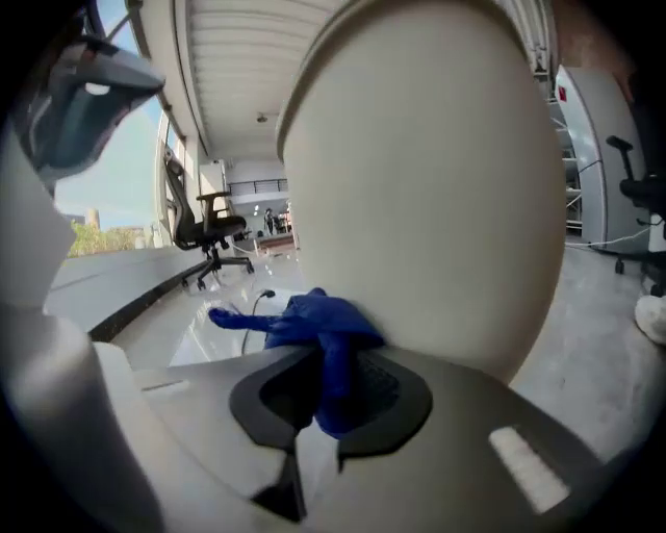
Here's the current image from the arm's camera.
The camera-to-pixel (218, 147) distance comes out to 282 centimeters.
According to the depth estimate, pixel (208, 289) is 84 centimeters from the camera.
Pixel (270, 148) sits 349 centimeters from the camera.
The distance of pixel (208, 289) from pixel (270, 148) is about 428 centimeters.
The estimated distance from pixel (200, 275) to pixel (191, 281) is 40 centimeters.
